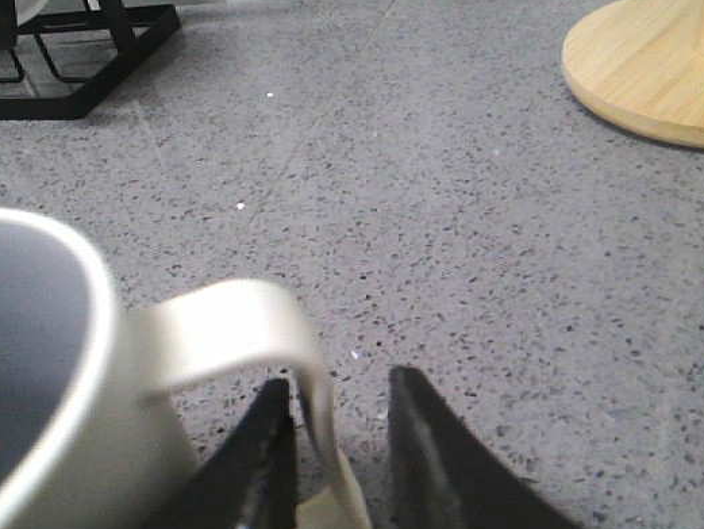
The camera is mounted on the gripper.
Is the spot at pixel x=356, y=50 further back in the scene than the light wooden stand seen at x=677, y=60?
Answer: yes
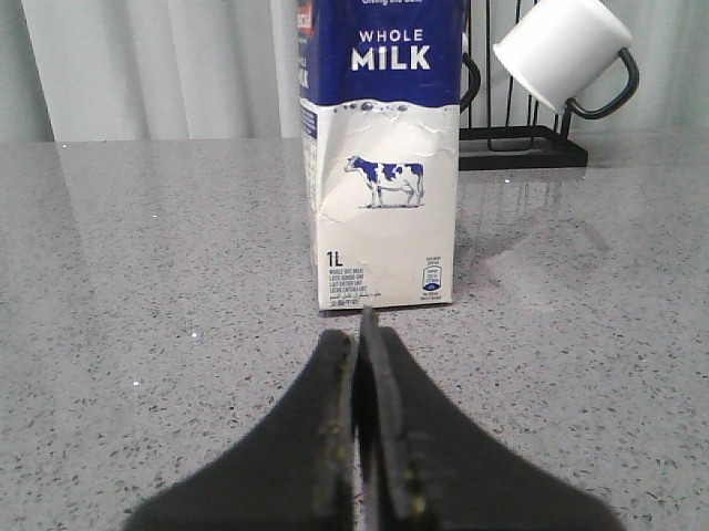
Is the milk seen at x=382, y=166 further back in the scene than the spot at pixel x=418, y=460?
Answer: yes
